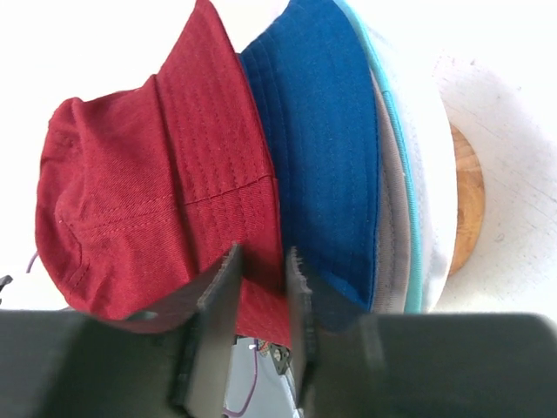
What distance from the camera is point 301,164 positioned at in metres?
0.13

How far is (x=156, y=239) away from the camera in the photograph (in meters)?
0.14

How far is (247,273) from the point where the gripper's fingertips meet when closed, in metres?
0.01

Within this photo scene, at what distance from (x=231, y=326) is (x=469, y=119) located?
22.9 centimetres

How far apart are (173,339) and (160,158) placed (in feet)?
0.35

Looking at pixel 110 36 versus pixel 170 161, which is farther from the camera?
pixel 110 36

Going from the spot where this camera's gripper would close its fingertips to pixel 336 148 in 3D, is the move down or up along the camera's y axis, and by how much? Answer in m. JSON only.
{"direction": "up", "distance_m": 0.041}

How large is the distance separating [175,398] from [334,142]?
0.317 feet

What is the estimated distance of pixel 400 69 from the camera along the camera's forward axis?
0.13 meters

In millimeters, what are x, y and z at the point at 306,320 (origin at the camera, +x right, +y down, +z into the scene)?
(6, 22, 71)

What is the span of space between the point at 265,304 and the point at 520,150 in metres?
0.19

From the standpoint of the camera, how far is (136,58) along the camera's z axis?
1.870 ft

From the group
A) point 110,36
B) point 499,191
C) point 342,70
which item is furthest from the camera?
point 110,36

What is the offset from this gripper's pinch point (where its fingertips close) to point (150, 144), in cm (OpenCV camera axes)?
(-5.1, -4.8, 0.1)

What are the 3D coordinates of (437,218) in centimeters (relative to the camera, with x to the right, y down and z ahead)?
(6.1, 0.2, 13.0)

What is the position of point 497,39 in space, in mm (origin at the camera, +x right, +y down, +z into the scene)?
(147, -117, 227)

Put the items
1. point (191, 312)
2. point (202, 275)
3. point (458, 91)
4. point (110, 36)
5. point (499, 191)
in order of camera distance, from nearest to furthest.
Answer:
point (191, 312), point (202, 275), point (499, 191), point (458, 91), point (110, 36)

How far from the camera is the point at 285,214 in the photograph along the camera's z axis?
0.449 ft

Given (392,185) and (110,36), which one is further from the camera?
(110,36)

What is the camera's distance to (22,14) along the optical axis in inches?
19.34

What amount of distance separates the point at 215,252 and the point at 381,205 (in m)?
0.07

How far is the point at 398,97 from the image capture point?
0.13 metres

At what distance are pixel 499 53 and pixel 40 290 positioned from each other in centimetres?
55.1

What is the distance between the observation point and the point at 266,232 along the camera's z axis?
0.433 feet

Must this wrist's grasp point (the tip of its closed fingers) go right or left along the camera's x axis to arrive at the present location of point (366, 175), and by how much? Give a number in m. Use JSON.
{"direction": "right", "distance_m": 0.037}

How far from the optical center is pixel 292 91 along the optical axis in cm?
13.8
